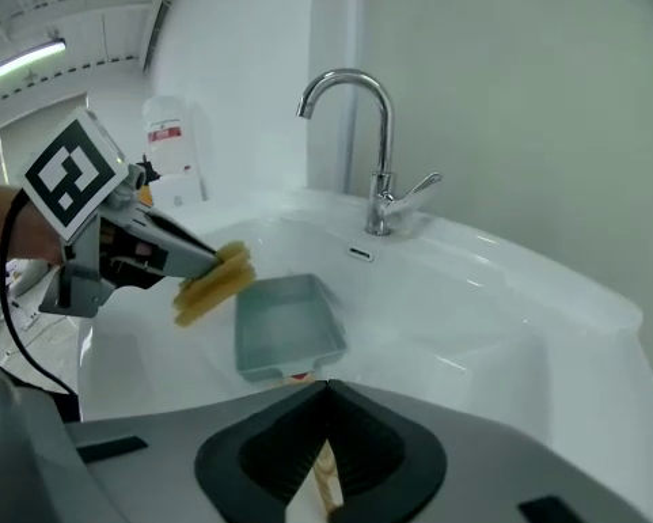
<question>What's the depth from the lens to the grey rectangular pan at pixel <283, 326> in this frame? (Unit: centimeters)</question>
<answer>Approximately 34.6 centimeters</answer>
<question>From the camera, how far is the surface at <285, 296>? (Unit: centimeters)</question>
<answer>Approximately 41.2 centimeters</answer>
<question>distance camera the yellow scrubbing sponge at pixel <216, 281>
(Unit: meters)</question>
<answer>Approximately 0.191 meters</answer>
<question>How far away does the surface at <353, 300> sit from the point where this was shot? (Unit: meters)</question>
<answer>Approximately 0.381 meters</answer>
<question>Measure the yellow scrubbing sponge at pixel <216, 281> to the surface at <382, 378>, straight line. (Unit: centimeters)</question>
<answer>Approximately 25.4 centimeters</answer>
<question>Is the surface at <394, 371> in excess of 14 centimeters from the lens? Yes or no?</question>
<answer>Yes</answer>
